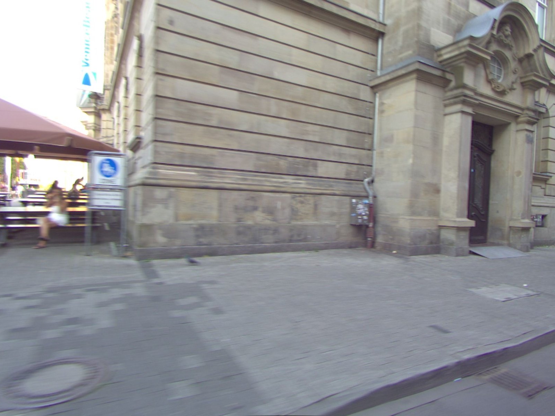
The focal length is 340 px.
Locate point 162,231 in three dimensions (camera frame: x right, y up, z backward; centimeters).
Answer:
(-241, -48, -727)

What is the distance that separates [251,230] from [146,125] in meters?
3.29

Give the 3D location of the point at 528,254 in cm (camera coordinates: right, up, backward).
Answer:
(782, -140, -1039)

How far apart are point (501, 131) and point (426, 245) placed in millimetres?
5059

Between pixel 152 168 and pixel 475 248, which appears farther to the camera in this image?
pixel 475 248

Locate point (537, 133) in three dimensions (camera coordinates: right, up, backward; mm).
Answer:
(11003, 3018, -14165)

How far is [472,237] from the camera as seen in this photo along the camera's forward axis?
11.2 metres

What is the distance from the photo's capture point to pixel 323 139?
31.4ft

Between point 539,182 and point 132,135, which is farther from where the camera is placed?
point 539,182

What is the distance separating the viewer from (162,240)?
7.27 metres

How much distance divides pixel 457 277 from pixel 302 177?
4422 millimetres

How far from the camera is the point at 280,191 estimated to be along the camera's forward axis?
8.66 m

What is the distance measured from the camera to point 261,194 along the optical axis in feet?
27.4

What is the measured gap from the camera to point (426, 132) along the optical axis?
9415mm

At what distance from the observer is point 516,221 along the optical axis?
426 inches

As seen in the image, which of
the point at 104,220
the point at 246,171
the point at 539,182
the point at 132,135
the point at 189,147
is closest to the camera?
the point at 189,147

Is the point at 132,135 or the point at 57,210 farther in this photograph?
the point at 132,135

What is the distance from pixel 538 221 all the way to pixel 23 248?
17.1 metres

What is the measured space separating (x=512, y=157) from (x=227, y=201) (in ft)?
31.5

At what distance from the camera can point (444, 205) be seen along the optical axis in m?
9.53

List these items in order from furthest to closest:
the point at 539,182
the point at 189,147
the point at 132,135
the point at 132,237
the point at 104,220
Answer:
the point at 539,182, the point at 104,220, the point at 132,135, the point at 189,147, the point at 132,237

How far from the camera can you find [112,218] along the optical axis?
42.7ft

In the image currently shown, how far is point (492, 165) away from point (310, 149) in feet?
21.9
